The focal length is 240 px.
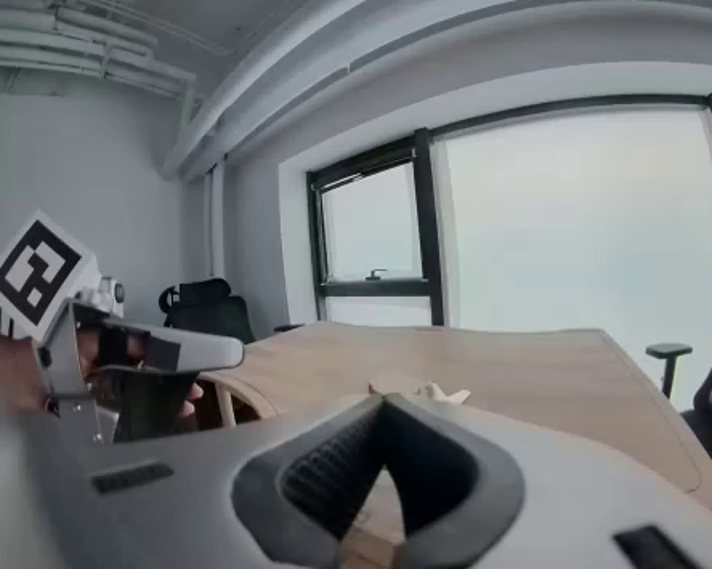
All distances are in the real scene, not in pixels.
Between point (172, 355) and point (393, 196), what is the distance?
1474 mm

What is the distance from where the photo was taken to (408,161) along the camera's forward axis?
1.306 meters

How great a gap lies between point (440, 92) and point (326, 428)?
1266 mm

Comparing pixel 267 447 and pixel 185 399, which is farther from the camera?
pixel 185 399

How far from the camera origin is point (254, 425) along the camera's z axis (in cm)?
7.8

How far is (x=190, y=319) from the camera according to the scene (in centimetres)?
136.6

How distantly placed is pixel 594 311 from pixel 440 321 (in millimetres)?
809

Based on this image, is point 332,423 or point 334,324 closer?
point 332,423

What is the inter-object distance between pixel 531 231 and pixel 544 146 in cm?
45.6

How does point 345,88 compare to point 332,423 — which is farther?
point 345,88

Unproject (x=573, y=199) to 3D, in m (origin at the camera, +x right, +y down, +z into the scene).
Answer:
(1.050, -0.408, 0.870)

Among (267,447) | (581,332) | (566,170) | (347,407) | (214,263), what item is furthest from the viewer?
(214,263)

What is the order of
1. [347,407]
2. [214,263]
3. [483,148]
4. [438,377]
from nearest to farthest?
[347,407]
[438,377]
[483,148]
[214,263]

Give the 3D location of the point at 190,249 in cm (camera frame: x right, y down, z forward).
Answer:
(-155.2, -31.1, 203.9)

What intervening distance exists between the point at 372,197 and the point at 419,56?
864mm

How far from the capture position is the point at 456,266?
127.4cm

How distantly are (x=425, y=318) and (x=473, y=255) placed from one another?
45.0 centimetres

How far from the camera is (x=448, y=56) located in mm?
805

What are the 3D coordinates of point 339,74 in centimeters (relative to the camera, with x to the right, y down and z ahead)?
(-11.0, -107.3, 99.9)

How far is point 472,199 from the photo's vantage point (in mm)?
1176

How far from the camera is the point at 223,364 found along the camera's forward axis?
0.166m

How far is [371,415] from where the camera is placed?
0.310ft

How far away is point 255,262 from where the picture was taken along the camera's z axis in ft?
5.826
